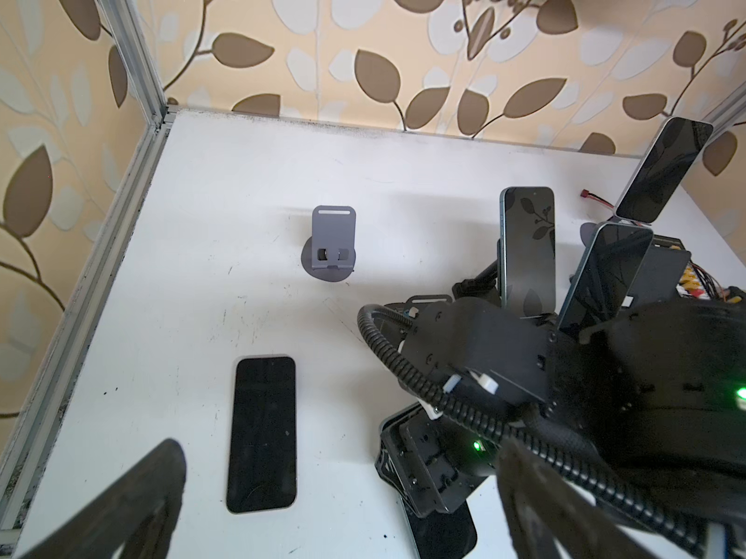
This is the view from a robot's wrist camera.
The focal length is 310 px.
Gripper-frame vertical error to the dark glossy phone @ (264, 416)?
Down by 20.2 cm.
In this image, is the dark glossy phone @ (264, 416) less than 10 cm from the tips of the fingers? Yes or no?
No.
